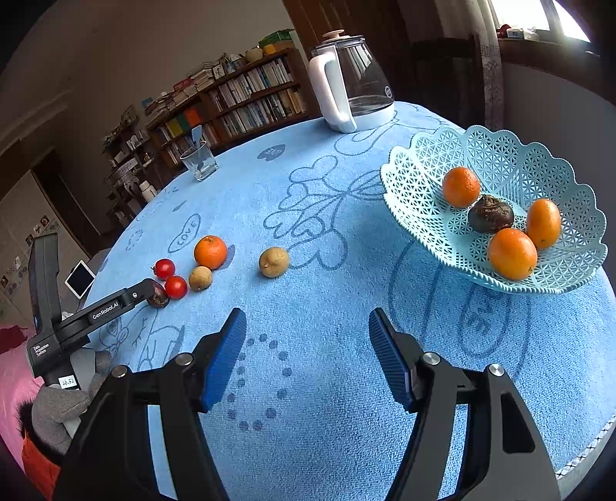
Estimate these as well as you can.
I'd like the distance from the camera to point column 317, row 276. (Unit: inches)
Answer:
Around 7.8 in.
Quick one: point column 495, row 150 or point column 260, row 392, which is farther out from the camera?
Answer:
Point column 495, row 150.
Which would the camera see as farther away: point column 143, row 214 or point column 357, row 112?
Answer:
Point column 143, row 214.
Please report the distance between the lens and point column 320, row 340. (Unit: inches)
Answer:
Around 6.3 in.
Give me the depth of point column 256, row 193. (Unit: inches)
Answer:
Around 13.3 in.
